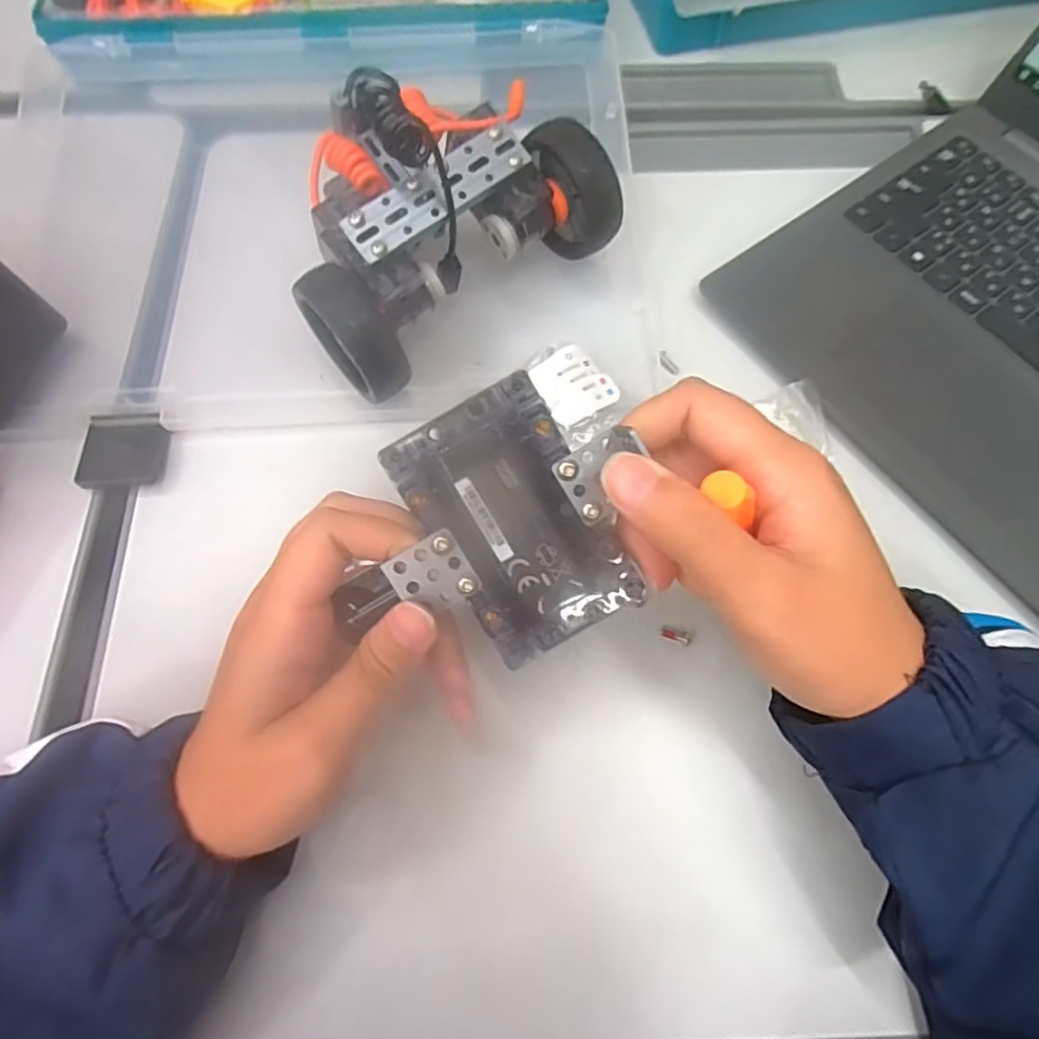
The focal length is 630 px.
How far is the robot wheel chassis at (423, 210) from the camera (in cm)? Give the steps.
Opposite edges: (304, 320), (582, 123)
True size: about 16.4 cm
Apparent size = sqrt((582 - 304)^2 + (320 - 123)^2) = 341 px
Distance from the camera = focal length * true size / apparent size = 630 * 16.4 / 341 = 30.3 cm
